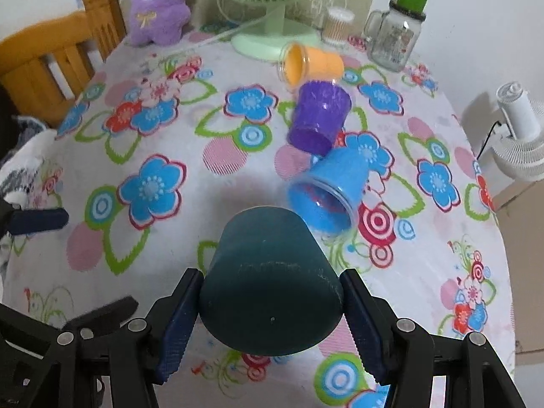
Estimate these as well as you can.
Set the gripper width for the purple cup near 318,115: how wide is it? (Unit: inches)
~2.4 in
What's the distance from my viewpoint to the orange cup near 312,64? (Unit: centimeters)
~31.4 cm
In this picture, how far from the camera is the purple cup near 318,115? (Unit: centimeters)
~27.1 cm
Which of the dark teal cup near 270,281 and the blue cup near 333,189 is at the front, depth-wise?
the dark teal cup
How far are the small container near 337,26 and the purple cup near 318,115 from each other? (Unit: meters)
~0.301 m
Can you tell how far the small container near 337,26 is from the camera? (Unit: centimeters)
~41.1 cm
